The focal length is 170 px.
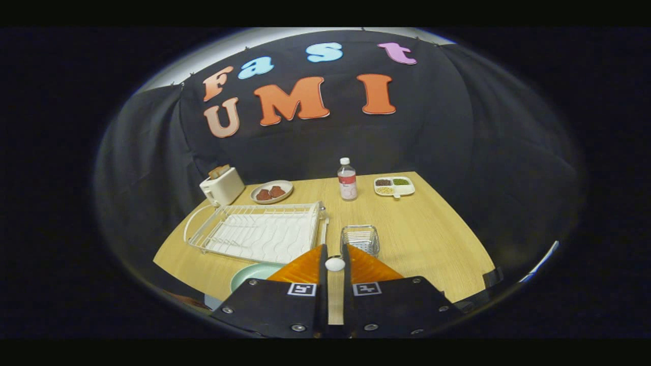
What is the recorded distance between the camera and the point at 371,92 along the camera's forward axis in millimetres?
574

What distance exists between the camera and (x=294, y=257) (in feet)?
1.256

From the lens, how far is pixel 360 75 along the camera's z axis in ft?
1.737

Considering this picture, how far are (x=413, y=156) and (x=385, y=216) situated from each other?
42.7 centimetres

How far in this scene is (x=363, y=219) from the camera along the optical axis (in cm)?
50.0

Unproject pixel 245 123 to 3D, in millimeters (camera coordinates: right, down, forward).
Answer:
(-421, -382, 695)

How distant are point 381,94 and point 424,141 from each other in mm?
319

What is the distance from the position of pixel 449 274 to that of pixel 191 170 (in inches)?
53.57

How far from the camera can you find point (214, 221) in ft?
1.794

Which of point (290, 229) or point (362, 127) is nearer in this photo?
point (290, 229)

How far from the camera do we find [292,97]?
61.5 centimetres

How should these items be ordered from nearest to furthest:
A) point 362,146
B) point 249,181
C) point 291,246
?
1. point 291,246
2. point 362,146
3. point 249,181

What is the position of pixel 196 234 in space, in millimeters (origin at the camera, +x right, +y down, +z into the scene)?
(-430, 166, 388)

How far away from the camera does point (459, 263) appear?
27.4 centimetres

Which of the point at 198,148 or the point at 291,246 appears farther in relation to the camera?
the point at 198,148

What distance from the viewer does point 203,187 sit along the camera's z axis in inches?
22.59

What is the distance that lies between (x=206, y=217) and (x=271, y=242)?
0.425 m

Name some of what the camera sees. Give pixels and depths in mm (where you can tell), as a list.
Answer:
- empty dish rack [257, 231]: 485 mm
- table [432, 234]: 389 mm
- white spoon [334, 264]
- green plate [253, 273]: 325 mm
- wire basket [360, 239]
